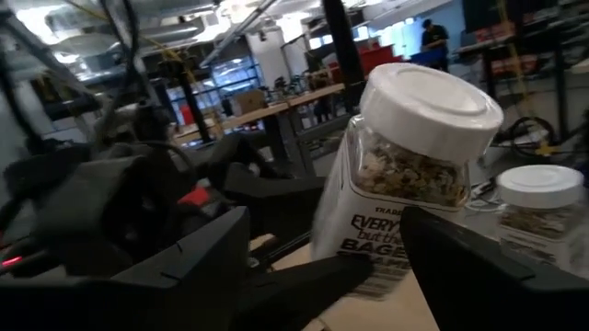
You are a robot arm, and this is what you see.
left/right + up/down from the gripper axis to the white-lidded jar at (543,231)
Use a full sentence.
To line the gripper up with the white-lidded jar at (543,231) in its own frame, it should move 6.0 in right and 2.1 in down.
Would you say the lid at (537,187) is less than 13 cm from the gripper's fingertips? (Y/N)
N.
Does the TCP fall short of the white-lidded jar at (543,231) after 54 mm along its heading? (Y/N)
Y.
